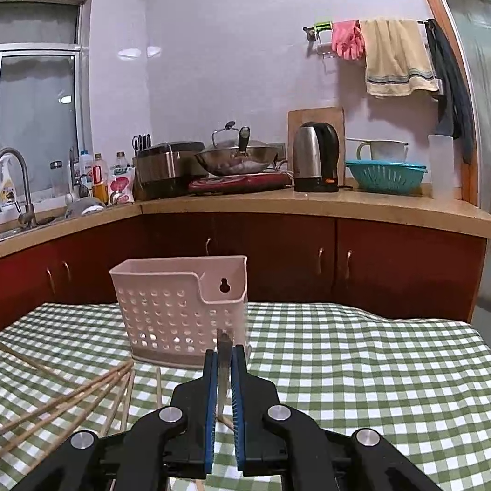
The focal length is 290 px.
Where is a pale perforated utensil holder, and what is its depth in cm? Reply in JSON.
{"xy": [174, 302], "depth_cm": 36.3}
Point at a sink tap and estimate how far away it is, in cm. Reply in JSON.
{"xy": [27, 218], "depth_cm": 102.7}
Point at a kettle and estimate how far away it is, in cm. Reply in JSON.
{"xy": [317, 142], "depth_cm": 75.8}
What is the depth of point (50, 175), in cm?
128.7
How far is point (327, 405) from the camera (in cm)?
30.3
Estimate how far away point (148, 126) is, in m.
1.58
